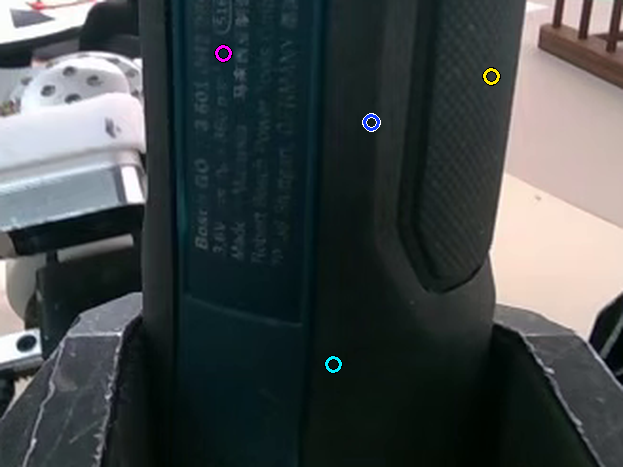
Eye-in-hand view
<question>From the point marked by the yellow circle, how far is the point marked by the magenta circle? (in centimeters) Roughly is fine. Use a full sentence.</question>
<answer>The estimated distance from the point marked by the magenta circle to the point marked by the yellow circle is 2 cm.</answer>
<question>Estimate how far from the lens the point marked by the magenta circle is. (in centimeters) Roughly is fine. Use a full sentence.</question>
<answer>The depth of the point marked by the magenta circle is 6 cm.</answer>
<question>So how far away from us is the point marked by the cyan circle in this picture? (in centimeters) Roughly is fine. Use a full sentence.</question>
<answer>The point marked by the cyan circle is at a depth of 7 cm.</answer>
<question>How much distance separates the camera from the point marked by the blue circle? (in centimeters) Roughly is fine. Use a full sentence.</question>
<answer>From the lens, the point marked by the blue circle is about 6 cm away.</answer>
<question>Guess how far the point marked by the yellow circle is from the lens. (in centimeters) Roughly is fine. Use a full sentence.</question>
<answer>Looking through the camera, the point marked by the yellow circle is about 7 cm away.</answer>
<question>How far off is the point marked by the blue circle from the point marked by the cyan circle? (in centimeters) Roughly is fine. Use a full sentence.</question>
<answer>Between the point marked by the cyan circle and the point marked by the blue circle, the distance is 2 cm.</answer>
